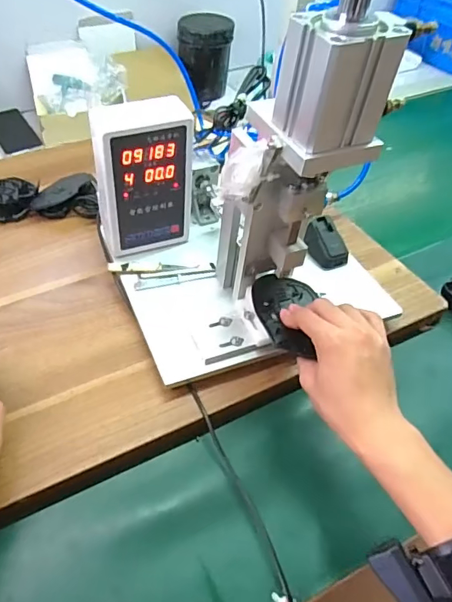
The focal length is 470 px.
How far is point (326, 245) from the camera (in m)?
0.589
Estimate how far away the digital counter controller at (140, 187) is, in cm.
57.3
